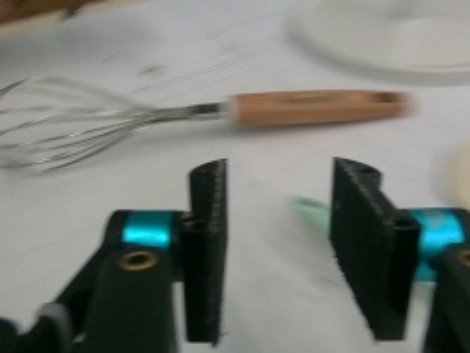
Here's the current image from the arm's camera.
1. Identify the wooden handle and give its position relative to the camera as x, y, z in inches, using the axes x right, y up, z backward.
1.7, 1.7, -9.9
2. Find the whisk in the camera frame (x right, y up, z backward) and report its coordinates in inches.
-5.5, 1.6, -11.5
